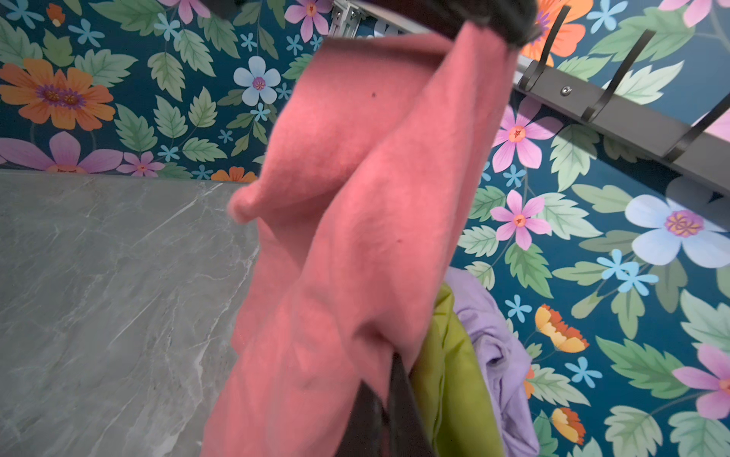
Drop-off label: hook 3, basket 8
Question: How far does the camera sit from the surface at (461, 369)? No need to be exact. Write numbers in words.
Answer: sixteen centimetres

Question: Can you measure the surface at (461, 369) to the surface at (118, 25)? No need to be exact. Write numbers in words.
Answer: fifty-eight centimetres

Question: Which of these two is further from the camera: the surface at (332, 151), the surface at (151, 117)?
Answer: the surface at (151, 117)

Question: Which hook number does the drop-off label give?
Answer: The label gives hook 3.

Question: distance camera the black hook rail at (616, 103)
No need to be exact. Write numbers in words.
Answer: twenty-six centimetres

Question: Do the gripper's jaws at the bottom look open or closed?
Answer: They look closed

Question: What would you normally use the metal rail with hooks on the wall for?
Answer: Hanging things up

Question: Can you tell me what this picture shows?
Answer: A close-up of a salmon-pink cloth in front of yellow-green and lilac cloths, with a grey marbled surface, a colourful floral backdrop and a rail of dark hooks.

